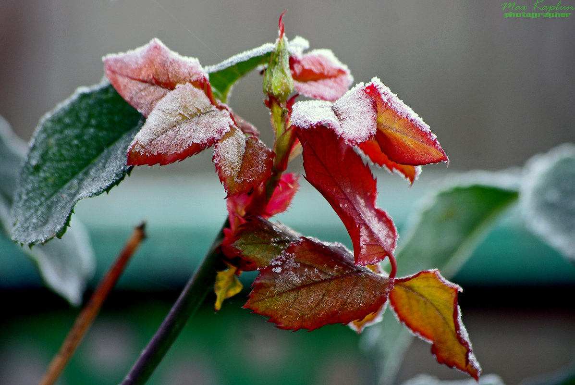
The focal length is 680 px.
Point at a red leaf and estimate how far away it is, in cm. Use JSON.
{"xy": [375, 125], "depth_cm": 13.5}
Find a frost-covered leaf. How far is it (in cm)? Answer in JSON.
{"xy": [72, 160], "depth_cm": 17.0}
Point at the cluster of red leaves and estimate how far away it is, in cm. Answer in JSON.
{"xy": [328, 167], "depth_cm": 14.2}
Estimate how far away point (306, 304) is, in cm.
14.0
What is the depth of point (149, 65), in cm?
15.5
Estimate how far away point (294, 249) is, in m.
0.14
